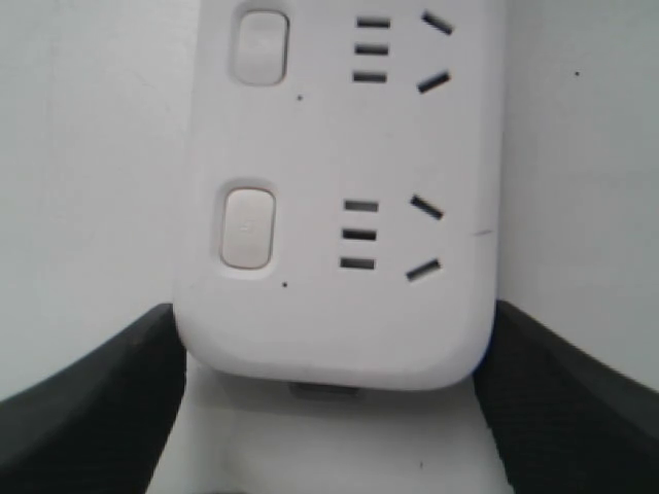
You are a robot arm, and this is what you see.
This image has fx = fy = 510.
1. If you measured from the camera, would the point at column 531, row 311 or the point at column 483, row 98 be closer?
The point at column 483, row 98
2. How far would I have to move to get from the point at column 483, row 98 to the point at column 438, row 51 in a straight line? Measure in meters.
Roughly 0.015 m
3. Looking at this photo, is the point at column 99, row 407 or the point at column 438, row 51 farther from where the picture was taken?
The point at column 438, row 51
4. I need to know: is the point at column 220, row 240 over 0.06 m from the camera?
Yes
5. If I'm looking through this camera, how far away is the point at column 59, row 94? Measure in meters.
Roughly 0.148 m
